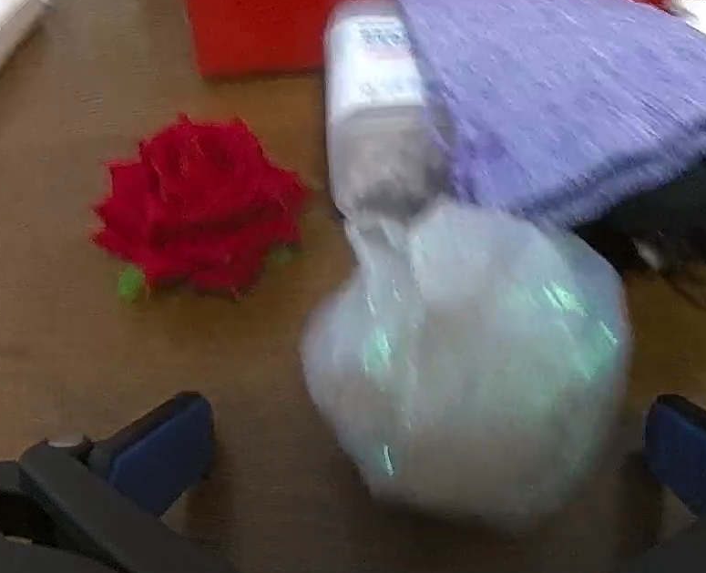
1. Is it the case that the spot at pixel (633, 46) lies farther from the camera than the spot at pixel (598, 331)? Answer yes or no.
Yes.
2. distance from camera to the spot at pixel (130, 102)? Use millimeters. Digits only.
270
3. For this image, is the camera closer to the spot at pixel (176, 135) or not, when compared with the spot at pixel (606, 465)? Answer yes or no.
No.
4. In this picture, how far from the camera is the spot at pixel (302, 438)? Use millimeters. Digits only.
156
5. Tell me the distance between the spot at pixel (475, 188) and the spot at pixel (176, 135). Use millimeters. Digits only.
85
6. Depth of the spot at pixel (475, 188) from the viewer? Use millimeters. Digits only.
153
